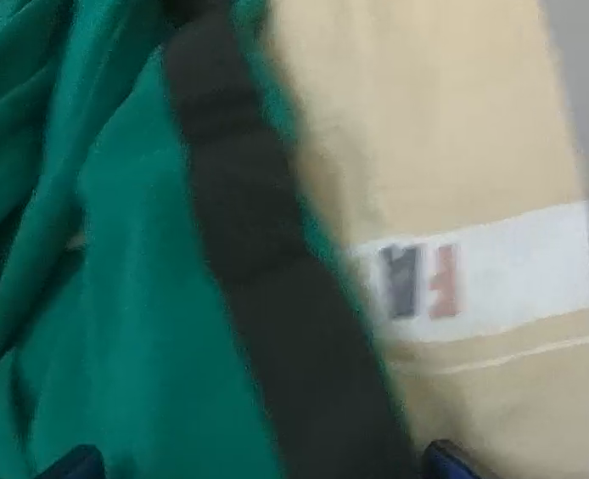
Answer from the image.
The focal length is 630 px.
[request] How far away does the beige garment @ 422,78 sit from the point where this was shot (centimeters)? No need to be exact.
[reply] 19 cm.
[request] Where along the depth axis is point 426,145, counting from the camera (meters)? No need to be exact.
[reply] 0.18 m.
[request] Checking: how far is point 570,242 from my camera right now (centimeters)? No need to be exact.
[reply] 15 cm.
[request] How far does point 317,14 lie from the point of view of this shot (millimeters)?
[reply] 232 mm.
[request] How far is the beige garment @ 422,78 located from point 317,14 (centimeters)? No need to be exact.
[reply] 6 cm.
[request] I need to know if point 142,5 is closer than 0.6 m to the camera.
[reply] Yes.
